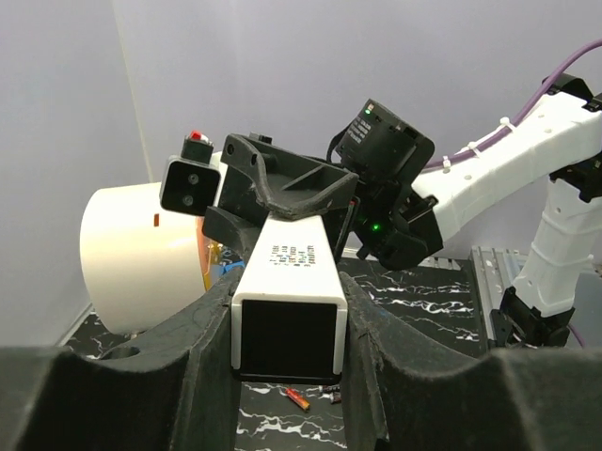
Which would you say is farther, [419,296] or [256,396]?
[419,296]

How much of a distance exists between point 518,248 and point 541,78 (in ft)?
1.20

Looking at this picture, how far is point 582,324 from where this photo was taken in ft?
2.36

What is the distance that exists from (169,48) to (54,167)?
30.9 centimetres

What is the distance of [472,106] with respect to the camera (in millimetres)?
724

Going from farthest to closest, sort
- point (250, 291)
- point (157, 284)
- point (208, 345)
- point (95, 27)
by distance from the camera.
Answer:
point (95, 27) → point (157, 284) → point (250, 291) → point (208, 345)

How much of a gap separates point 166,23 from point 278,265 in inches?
30.50

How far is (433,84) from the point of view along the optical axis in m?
0.72

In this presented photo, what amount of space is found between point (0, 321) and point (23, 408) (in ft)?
2.40

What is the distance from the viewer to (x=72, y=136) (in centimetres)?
71.6

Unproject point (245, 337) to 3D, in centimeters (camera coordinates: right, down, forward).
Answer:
(-1.4, 2.9, 10.4)

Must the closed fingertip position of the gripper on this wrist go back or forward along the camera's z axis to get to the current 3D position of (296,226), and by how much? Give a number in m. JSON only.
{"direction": "forward", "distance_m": 0.027}

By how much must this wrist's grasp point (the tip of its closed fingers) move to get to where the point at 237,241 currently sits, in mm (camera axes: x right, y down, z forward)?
(-36, -9, 110)

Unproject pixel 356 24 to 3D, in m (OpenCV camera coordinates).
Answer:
(0.093, -0.338, 0.685)

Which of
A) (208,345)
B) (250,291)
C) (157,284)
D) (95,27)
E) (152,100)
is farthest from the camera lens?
(152,100)

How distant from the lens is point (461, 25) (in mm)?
655

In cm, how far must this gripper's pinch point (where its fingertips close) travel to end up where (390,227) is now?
22.9

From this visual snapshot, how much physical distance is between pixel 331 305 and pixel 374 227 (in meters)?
0.28

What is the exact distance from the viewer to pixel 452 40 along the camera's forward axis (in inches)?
26.40

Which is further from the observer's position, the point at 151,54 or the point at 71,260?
the point at 151,54

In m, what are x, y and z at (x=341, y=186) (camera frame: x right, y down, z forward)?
(0.023, -0.022, 0.234)

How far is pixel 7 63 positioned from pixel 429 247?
2.076 ft

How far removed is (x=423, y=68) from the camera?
703 millimetres

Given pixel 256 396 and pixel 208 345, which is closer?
pixel 208 345

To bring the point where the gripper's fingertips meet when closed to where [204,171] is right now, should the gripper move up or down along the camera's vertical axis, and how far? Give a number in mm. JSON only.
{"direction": "up", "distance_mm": 62}

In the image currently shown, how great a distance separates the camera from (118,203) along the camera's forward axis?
1.965ft

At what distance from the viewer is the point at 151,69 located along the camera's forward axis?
0.81 metres
